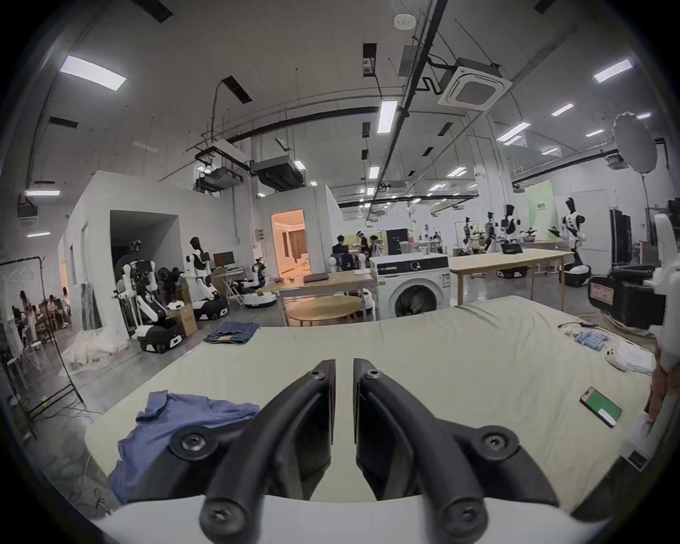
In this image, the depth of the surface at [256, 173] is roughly 4.81 m.
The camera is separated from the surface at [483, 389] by 0.41 m.
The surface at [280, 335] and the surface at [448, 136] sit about 9.11 m from each other.
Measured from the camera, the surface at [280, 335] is 1.03 m away.
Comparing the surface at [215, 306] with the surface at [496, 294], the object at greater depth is the surface at [215, 306].
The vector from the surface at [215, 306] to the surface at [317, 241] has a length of 3.94 m.
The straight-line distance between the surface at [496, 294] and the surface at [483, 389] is 3.19 m.
